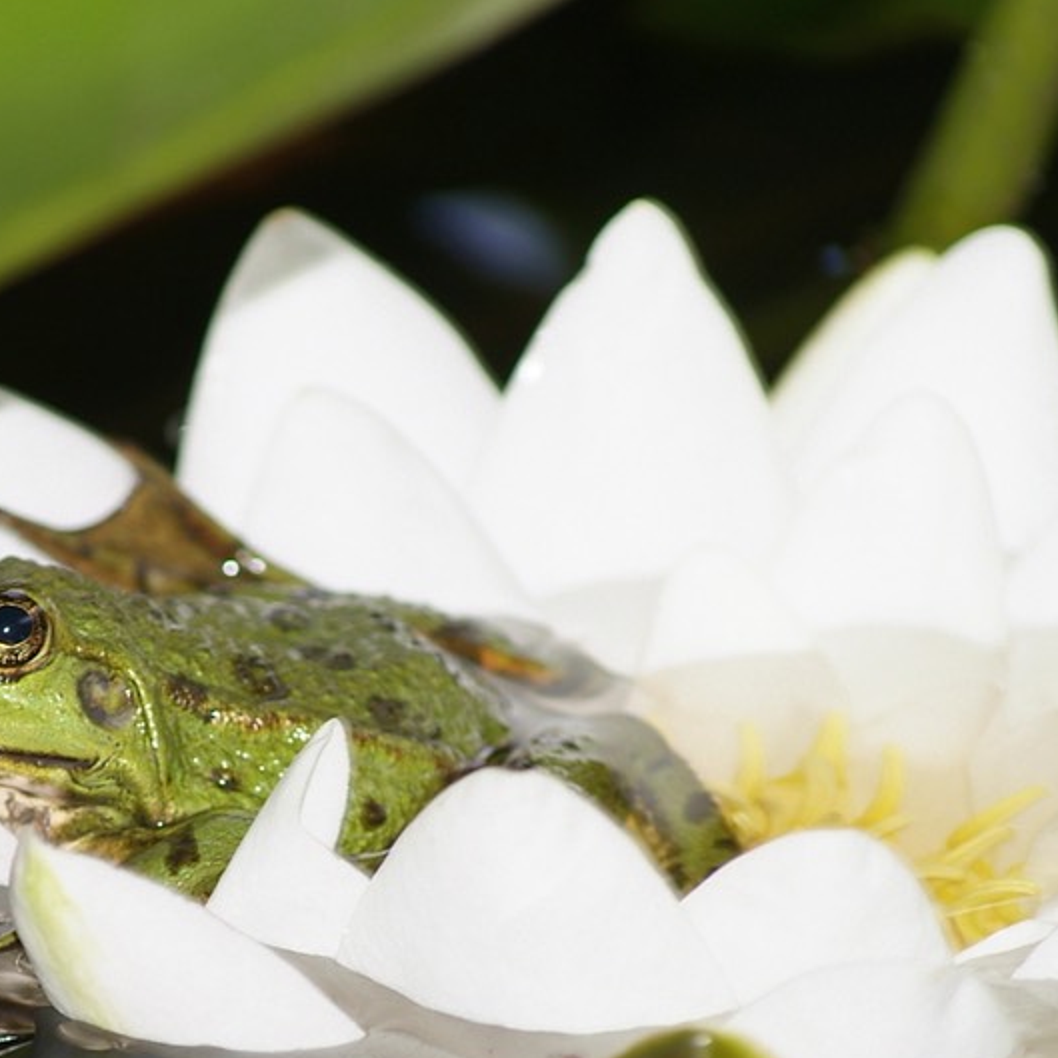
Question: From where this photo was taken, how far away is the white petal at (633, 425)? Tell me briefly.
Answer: It's roughly 24.2 cm from the lens.

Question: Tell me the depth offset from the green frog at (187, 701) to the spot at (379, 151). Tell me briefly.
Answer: by 8.4 cm

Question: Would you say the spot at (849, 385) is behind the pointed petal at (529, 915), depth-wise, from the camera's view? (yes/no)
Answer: yes

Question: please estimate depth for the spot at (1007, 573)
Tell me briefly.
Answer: It's about 23.7 cm away.

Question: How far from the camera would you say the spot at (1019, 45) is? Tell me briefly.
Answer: Roughly 28.3 cm from the viewpoint.

